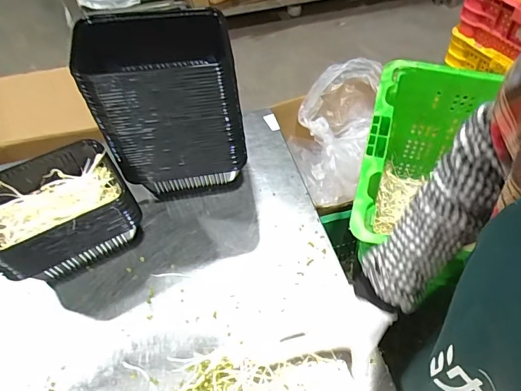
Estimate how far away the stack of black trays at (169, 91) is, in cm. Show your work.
Edges: (159, 11), (157, 196)
Physical size ≈ 27.2 cm
Apparent size = √((159 - 157)² + (196 - 11)²) = 185 px
Focal length ≈ 410 px
Depth = focal length · physical size / apparent size = 410 · 27.2 / 185 = 60.3 cm
